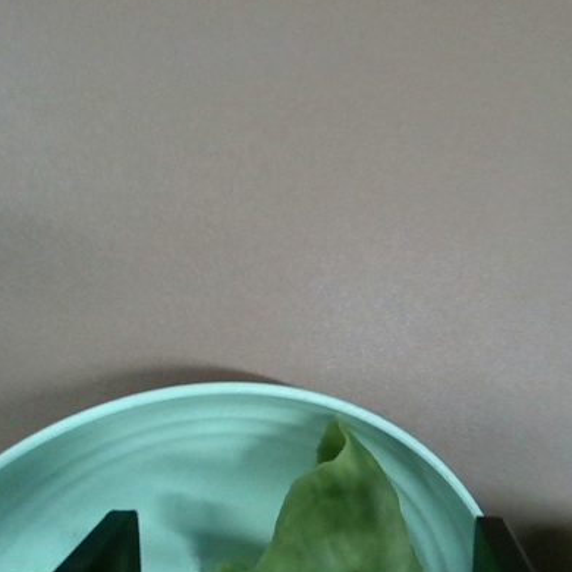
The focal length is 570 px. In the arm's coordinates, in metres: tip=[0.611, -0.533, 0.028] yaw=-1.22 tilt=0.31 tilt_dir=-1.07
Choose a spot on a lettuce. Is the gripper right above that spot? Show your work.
Lettuce: pixel (326, 558)
Spot straight below the gripper: (306, 540)
Error right in the image ~ 0.005 m
Error up in the image ~ -0.006 m
Image right, in the arm's axes = (cos(yaw), sin(yaw)) = (cos(-1.22), sin(-1.22)) = (0.344, -0.939)
Image up, in the arm's axes = (-sin(yaw), cos(yaw)) = (0.939, 0.344)
Move = error right * image right + error up * image up = 0.005 * (0.344, -0.939) + (-0.006) * (0.939, 0.344) = (-0.004, -0.007) m
Target = tip + move = (0.611, -0.533) + (-0.004, -0.007) = (0.607, -0.540) m
Length of the move = sqrt((-0.004)**2 + (-0.007)**2) = 0.008 m
Lined up (within 0.02 m)? 0.008 < 0.02, so yes
